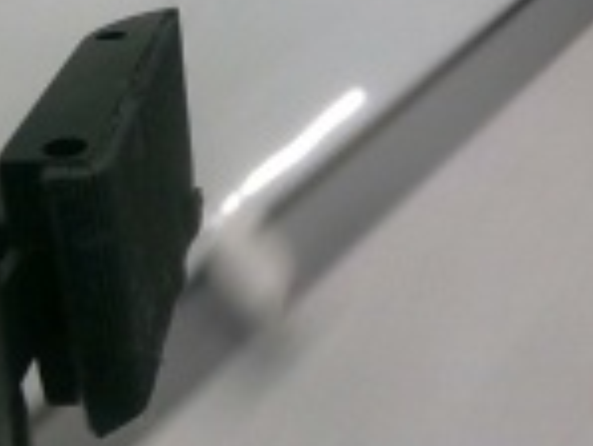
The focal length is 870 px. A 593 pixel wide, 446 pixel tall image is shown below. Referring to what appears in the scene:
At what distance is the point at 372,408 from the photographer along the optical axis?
20.7 cm

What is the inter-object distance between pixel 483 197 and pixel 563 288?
3.4cm

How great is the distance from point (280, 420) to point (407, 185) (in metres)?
0.074

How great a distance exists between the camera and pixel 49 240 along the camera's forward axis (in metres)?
0.082

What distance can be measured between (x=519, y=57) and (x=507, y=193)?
0.052m

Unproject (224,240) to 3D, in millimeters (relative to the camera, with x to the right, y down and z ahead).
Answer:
(-15, 4, 191)

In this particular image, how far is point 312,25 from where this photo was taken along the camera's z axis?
0.205 meters

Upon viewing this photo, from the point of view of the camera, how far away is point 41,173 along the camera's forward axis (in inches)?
3.15

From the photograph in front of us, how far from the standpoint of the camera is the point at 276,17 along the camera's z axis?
0.201 m

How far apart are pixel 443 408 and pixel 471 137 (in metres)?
0.082

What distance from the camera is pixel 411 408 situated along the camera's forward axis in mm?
207

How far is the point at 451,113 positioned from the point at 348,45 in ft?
0.185

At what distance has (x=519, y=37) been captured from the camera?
10.57 inches

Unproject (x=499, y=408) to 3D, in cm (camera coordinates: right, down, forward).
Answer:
(4.9, 4.4, 20.6)

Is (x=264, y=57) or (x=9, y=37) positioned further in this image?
(x=264, y=57)

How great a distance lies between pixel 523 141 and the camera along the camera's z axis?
248 mm

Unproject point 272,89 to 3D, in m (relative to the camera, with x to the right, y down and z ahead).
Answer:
(-0.005, -0.031, 0.201)

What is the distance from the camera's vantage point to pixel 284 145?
0.201m

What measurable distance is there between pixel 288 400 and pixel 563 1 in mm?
161
